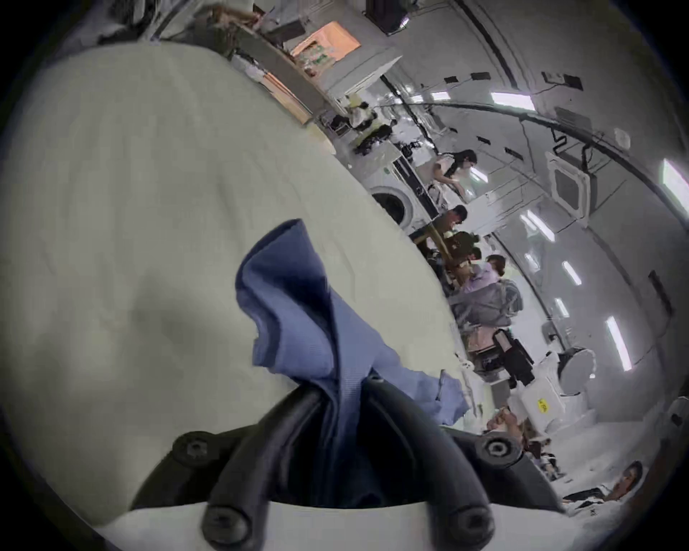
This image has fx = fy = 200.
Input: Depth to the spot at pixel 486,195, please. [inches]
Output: 218.5 inches
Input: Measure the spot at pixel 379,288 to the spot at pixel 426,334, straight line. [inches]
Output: 10.7 inches
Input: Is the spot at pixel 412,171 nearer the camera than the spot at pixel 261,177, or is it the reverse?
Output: The spot at pixel 261,177
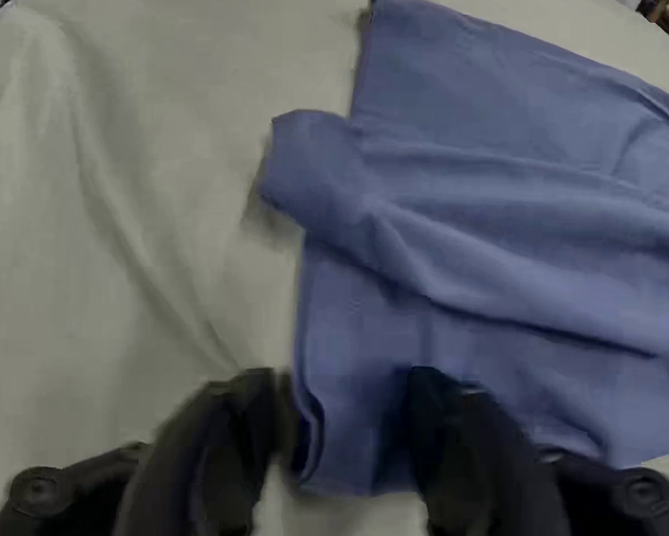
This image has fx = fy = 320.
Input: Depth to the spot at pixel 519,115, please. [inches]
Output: 7.2 inches
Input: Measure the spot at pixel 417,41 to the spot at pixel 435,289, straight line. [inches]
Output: 7.4 inches
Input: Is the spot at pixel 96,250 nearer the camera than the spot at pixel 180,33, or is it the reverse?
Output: The spot at pixel 96,250
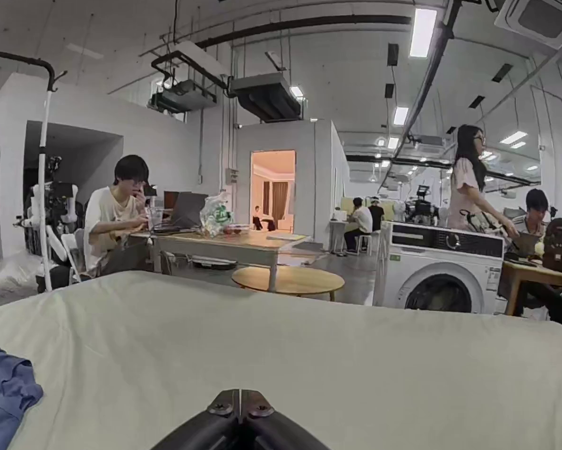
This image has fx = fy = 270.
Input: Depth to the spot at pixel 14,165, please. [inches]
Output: 91.0 inches
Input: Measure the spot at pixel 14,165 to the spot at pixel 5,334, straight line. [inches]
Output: 141.7 inches
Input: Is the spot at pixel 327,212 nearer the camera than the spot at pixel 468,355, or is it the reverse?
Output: The spot at pixel 468,355
